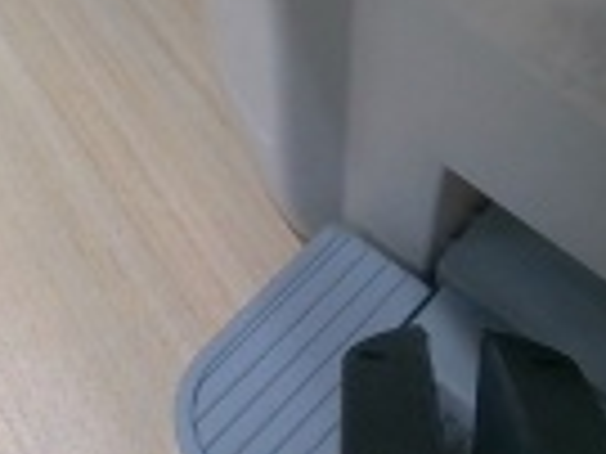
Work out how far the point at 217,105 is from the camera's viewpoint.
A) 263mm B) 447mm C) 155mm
C)
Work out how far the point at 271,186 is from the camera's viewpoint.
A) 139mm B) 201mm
A)
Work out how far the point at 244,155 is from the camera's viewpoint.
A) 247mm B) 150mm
B)
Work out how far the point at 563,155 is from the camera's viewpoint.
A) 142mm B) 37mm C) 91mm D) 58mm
C)
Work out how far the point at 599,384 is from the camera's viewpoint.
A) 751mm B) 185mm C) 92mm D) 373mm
C)
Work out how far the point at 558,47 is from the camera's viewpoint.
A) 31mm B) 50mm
B)
